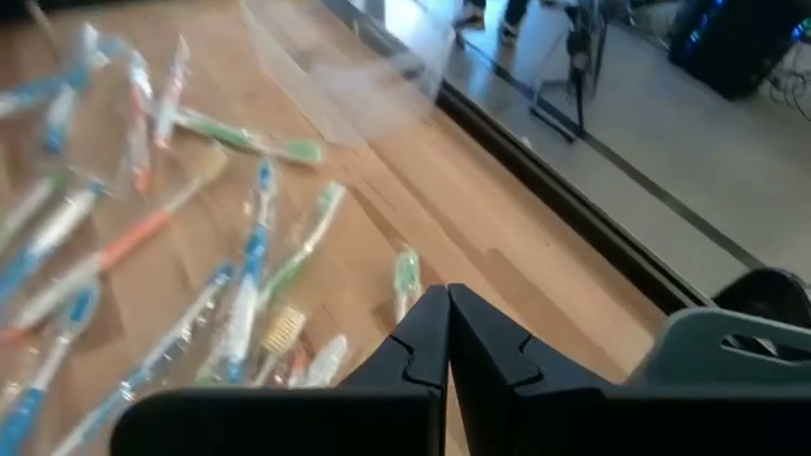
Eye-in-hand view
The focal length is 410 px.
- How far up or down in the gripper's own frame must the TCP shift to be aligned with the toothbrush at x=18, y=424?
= 113 mm down
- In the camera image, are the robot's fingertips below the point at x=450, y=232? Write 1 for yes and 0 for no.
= 1
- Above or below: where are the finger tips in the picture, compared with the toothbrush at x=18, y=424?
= above
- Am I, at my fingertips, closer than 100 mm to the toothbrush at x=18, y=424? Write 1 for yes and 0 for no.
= 0
